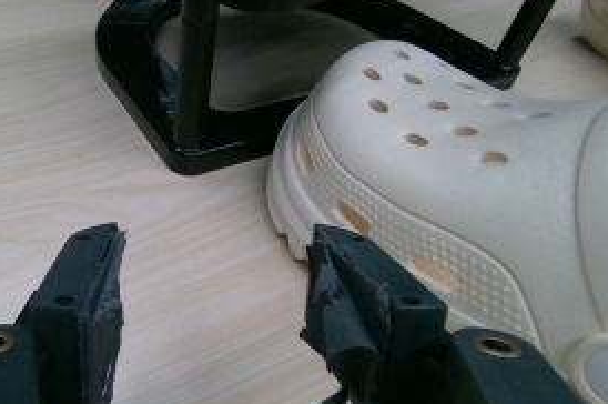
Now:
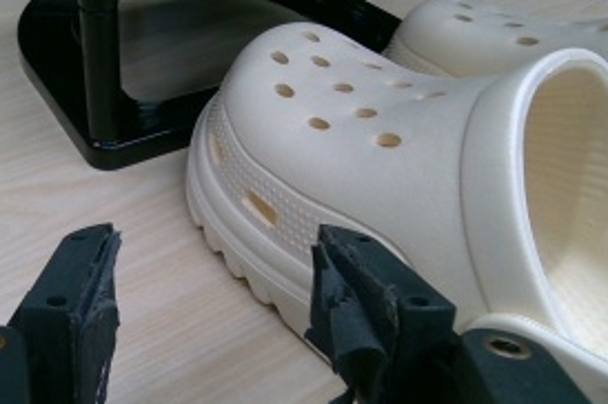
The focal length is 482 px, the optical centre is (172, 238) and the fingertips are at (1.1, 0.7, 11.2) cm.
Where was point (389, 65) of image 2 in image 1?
[481, 85]
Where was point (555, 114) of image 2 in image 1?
out of view
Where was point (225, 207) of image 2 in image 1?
[312, 216]
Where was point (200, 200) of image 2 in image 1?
[285, 208]
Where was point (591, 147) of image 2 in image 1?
out of view
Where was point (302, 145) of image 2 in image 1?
[400, 159]
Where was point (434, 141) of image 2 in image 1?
[544, 161]
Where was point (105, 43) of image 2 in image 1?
[200, 53]
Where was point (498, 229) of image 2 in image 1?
out of view
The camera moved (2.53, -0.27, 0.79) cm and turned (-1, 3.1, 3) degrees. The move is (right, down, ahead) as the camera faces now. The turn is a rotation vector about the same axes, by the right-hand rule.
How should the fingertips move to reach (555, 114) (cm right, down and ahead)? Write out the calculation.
Match in image 1: out of view, so can't triangulate
Depth by eye ≈ 15.2 cm
Right of the camera ≈ 12.2 cm
Down from the camera ≈ -4.0 cm
From the fingertips = (right, down, depth) − fingertips = (12.2, -4.0, 15.2) − (1.1, 0.7, 11.2) = (11.1, -4.7, 4.0) cm
Between the fingers? no
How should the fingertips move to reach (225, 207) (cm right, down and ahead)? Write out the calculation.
Match in image 1: (312, 216)
Lens distortion: small
Without the rotation = (312, 216) rotated by (1, -3.1, -3) degrees = (283, 201)
Parallax in x = 283 − 225 = 58 px
Pixels from centre = 283 − 172 = 111 px
Depth = (focal length × move right − pixels from centre × move ahead) / parallax = (482 × 2.53 − 111 × 0.79) / 58 = (1219.46 − 87.69) / 58 = 1131.77 / 58 = 19.5 cm
Right of the camera = (x − centre x) × depth / focal length = (225 − 172) × 19.5 / 482 = 2.1 cm
Down from the camera = (y − centre y) × depth / focal length = (207 − 238) × 19.5 / 482 = -1.3 cm
From the fingertips = (right, down, depth) − fingertips = (2.1, -1.3, 19.5) − (1.1, 0.7, 11.2) = (1.0, -2.0, 8.3) cm
Between the fingers? no
